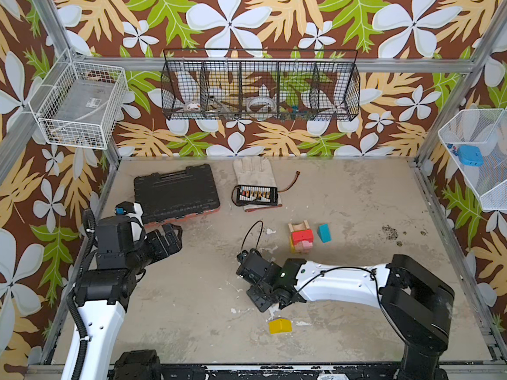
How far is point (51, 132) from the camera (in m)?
0.78
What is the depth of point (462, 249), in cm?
103.2
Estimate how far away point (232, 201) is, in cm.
108.0
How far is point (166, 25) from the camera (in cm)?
86.9
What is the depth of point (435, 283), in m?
0.50
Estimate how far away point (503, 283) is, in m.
0.85
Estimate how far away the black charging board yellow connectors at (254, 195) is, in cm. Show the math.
True size ~ 15.7 cm
Edge pixels: (231, 195), (277, 195)
Size in pixels = 277 - 231 = 46 px
Focal length ~ 320 px
Depth = focal length * true size / size in pixels = 320 * 15.7 / 46 = 109.2 cm
